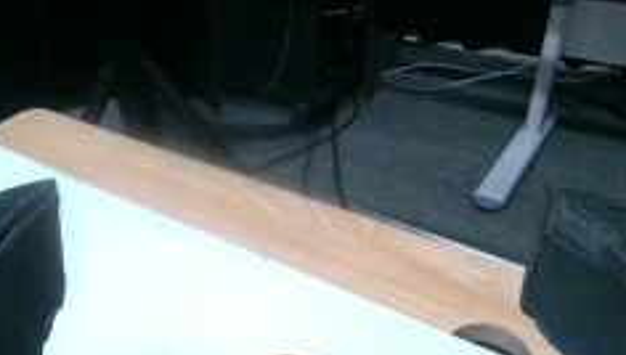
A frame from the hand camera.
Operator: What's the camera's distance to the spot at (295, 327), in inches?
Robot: 14.0 in
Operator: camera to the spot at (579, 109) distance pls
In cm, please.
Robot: 184.3 cm
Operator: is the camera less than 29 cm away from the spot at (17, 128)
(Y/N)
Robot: N
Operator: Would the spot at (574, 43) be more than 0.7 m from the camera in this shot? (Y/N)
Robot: Y
